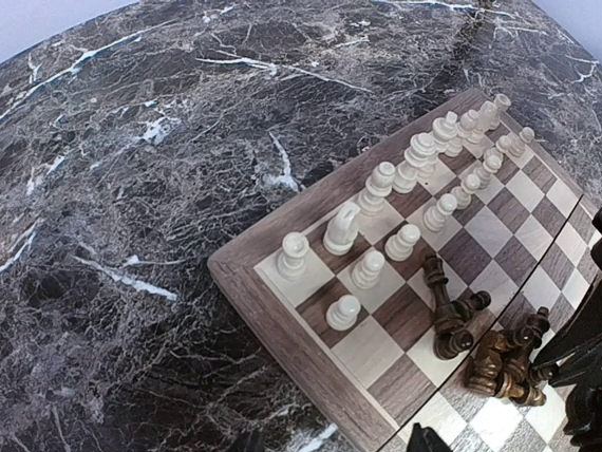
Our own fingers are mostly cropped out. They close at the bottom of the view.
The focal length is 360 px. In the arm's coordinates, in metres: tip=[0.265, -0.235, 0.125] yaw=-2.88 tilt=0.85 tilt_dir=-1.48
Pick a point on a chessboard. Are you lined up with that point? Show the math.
Chessboard: pixel (518, 245)
Where the gripper would land if lowered straight down: (301, 426)
Error right in the picture ≈ 0.150 m
Error up in the picture ≈ 0.113 m
Picture right, in the arm's axes = (cos(yaw), sin(yaw)) = (cos(-2.88), sin(-2.88)) = (-0.966, -0.259)
Picture up, in the arm's axes = (-sin(yaw), cos(yaw)) = (0.259, -0.966)
Move = error right × picture right + error up × picture up = 0.150 × (-0.966, -0.259) + 0.113 × (0.259, -0.966) = (-0.116, -0.148) m
Goal = tip + move = (0.265, -0.235) + (-0.116, -0.148) = (0.149, -0.383) m
Distance to move = √((-0.116)² + (-0.148)²) = 0.188 m
Lined up (within 0.02 m)? 0.188 ≥ 0.02, so no
